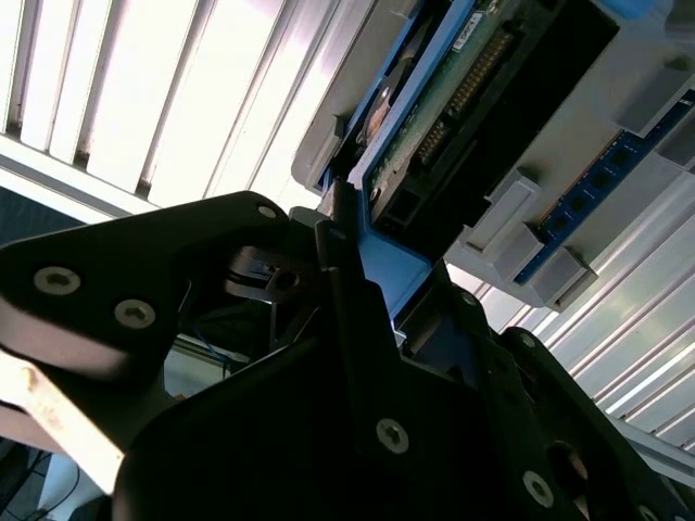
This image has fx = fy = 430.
Which is the far one, the spot at (570, 176) or the spot at (258, 267)?
Answer: spot at (570, 176)
Which is the far one, the spot at (578, 373) or the spot at (144, 254)?
Answer: spot at (578, 373)
Which is the far one, the spot at (257, 151) or the spot at (173, 409)?
Answer: spot at (257, 151)
depth of the spot at (673, 74)
(in inches) Number only.
Answer: 8.7
